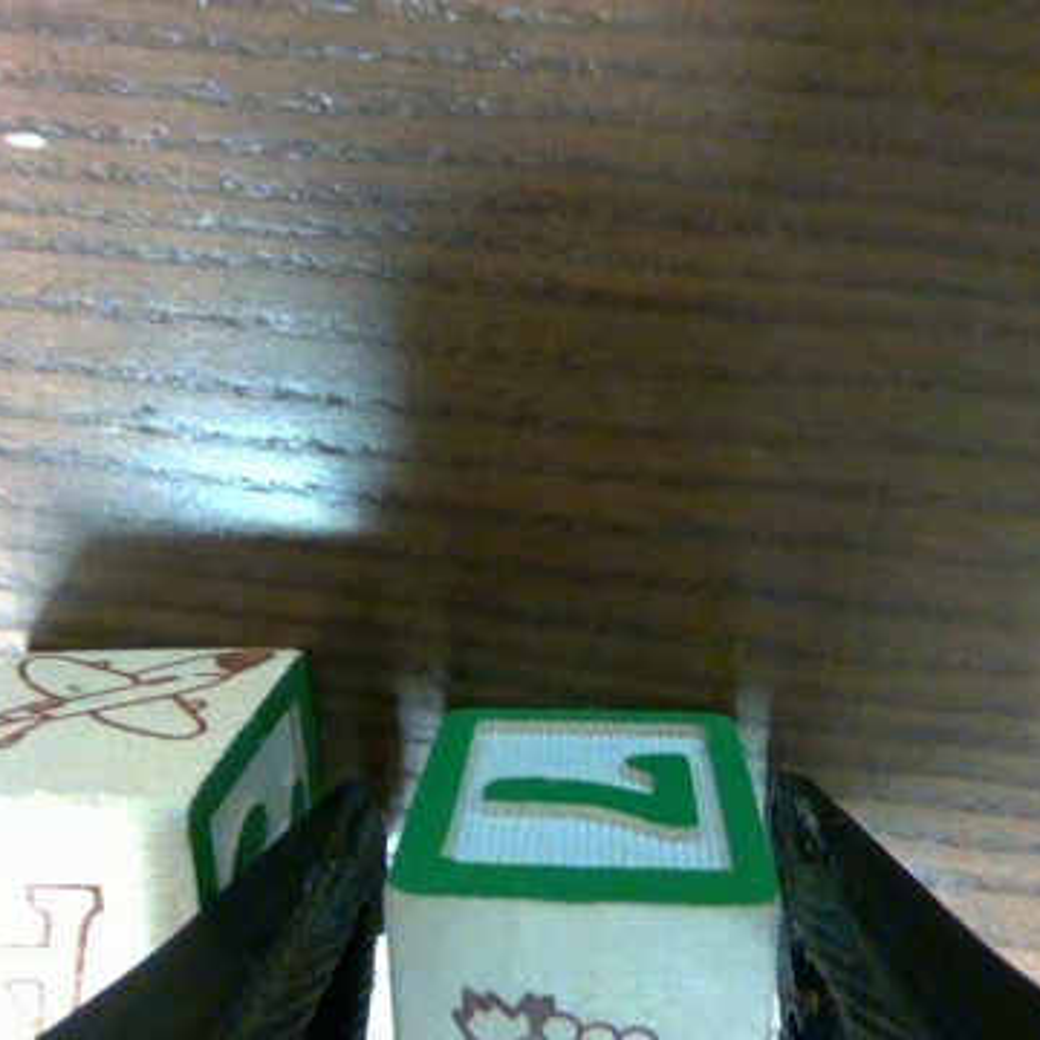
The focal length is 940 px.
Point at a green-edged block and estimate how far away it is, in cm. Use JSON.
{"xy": [654, 798], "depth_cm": 8.1}
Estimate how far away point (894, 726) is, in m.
0.095
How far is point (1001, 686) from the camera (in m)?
0.094
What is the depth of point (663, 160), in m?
0.081
